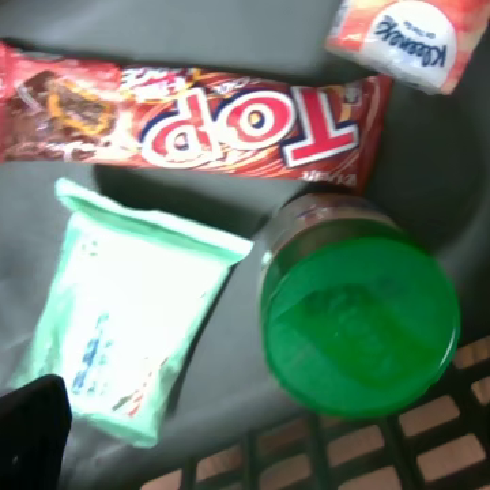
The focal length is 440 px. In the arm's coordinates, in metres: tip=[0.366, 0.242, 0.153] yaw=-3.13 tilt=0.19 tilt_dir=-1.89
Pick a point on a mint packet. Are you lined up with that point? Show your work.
Mint packet: pixel (146, 260)
Going straight down, the gripper lands at: (262, 309)
Gap right in the image: about -0.049 m
Gap up in the image: about -0.002 m
Image right, in the arm's axes = (cos(yaw), sin(yaw)) = (cos(-3.13), sin(-3.13)) = (-1.000, -0.012)
Image up, in the arm's axes = (-sin(yaw), cos(yaw)) = (0.012, -1.000)
Move = gap right * image right + gap up * image up = -0.049 * (-1.000, -0.012) + (-0.002) * (0.012, -1.000) = (0.049, 0.003) m
New position = tip + move = (0.366, 0.242) + (0.049, 0.003) = (0.415, 0.245) m
Length of the move = sqrt(0.049^2 + 0.003^2) = 0.049 m
Lined up (within 0.02 m)? 0.049 >= 0.02, so no
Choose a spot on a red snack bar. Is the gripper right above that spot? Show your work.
Red snack bar: pixel (86, 110)
Going straight down, the gripper lands at: (262, 309)
Gap right in the image: about -0.071 m
Gap up in the image: about 0.062 m
Image right, in the arm's axes = (cos(yaw), sin(yaw)) = (cos(-3.13), sin(-3.13)) = (-1.000, -0.012)
Image up, in the arm's axes = (-sin(yaw), cos(yaw)) = (0.012, -1.000)
Move = gap right * image right + gap up * image up = -0.071 * (-1.000, -0.012) + 0.062 * (0.012, -1.000) = (0.072, -0.061) m
New position = tip + move = (0.366, 0.242) + (0.072, -0.061) = (0.438, 0.181) m
Length of the move = sqrt(0.072^2 + (-0.061)^2) = 0.094 m
Lined up (within 0.02 m)? 0.094 >= 0.02, so no
